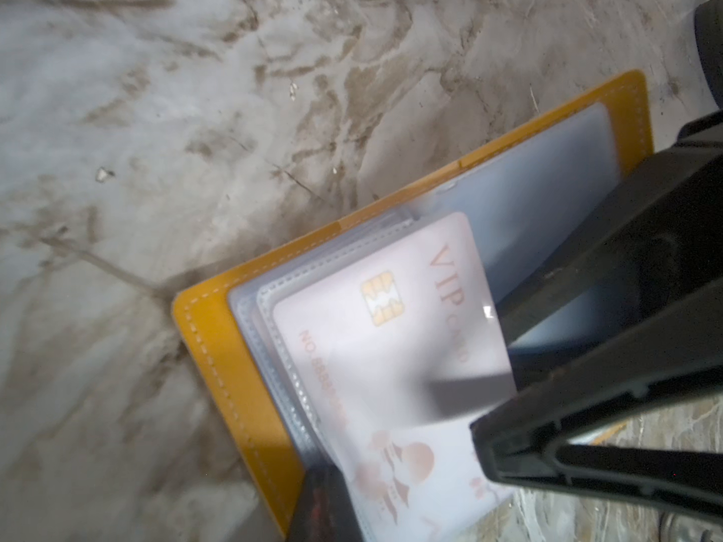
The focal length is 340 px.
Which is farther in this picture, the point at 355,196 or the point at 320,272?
the point at 355,196

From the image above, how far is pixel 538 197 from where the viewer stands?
0.356ft

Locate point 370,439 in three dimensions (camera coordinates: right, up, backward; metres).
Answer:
(0.002, -0.042, -0.088)

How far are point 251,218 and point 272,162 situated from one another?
0.02 m

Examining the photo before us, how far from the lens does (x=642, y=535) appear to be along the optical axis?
192 millimetres

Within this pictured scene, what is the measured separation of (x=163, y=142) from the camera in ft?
0.29

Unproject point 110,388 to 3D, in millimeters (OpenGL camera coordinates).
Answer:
(-60, -26, -73)

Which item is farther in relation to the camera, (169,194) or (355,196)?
(355,196)

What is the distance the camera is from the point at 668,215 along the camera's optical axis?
0.09m

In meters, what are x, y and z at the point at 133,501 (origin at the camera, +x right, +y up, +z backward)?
(-0.054, -0.051, -0.071)

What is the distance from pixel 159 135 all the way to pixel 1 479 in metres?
0.08

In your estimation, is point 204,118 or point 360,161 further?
point 360,161

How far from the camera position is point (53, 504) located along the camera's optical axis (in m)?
0.06

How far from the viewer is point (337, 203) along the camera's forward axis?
11.8 cm

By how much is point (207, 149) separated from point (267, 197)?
2.1 cm

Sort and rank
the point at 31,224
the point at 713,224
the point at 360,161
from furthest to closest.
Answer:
the point at 360,161
the point at 713,224
the point at 31,224

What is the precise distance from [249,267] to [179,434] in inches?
1.70

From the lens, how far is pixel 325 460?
88 mm

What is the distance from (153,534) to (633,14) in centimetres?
41.3

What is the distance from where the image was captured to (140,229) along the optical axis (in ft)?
0.27

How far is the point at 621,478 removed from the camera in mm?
75

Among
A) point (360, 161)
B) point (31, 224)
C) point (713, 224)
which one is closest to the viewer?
point (31, 224)
